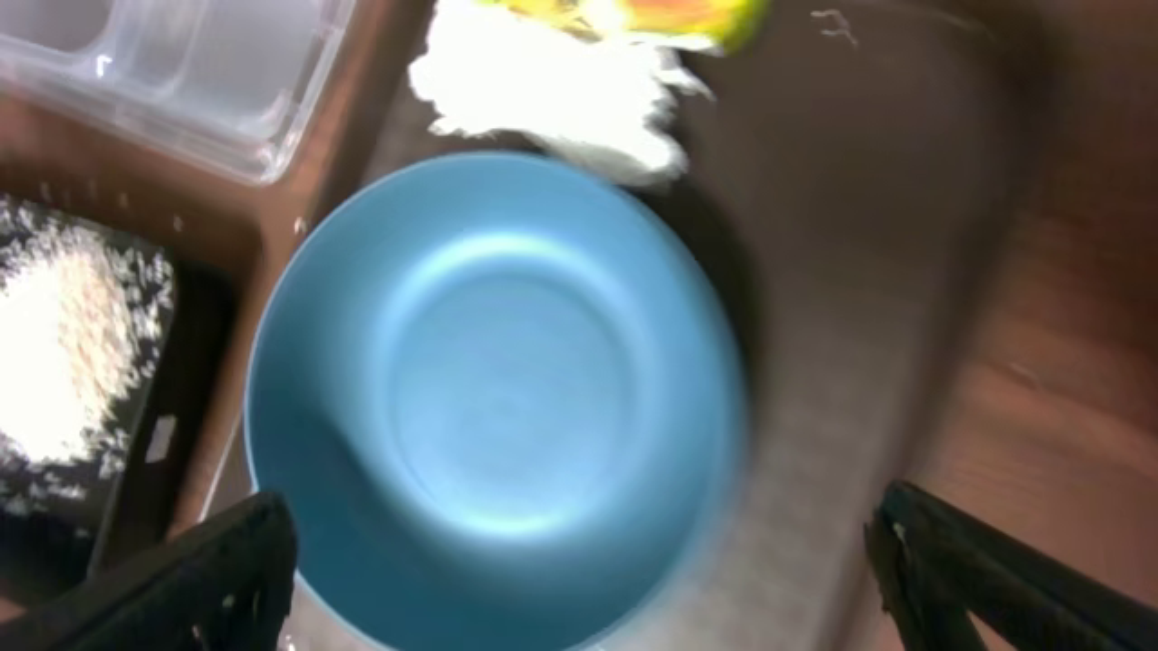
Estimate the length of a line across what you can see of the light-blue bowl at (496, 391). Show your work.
Real span ≈ 21.0 cm
Edges: (246, 402), (742, 402)
Span in the image = 742 − 246 = 496 px
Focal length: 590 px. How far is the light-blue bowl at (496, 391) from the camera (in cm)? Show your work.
Depth = focal length × real span ÷ span in the image = 590 × 21.0 ÷ 496 = 25.0 cm
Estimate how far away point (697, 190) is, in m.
0.261
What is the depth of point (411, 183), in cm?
25.4
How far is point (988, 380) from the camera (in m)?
0.232
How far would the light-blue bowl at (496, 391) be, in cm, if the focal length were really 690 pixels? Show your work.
Depth = focal length × real span ÷ span in the image = 690 × 21.0 ÷ 496 = 29.2 cm
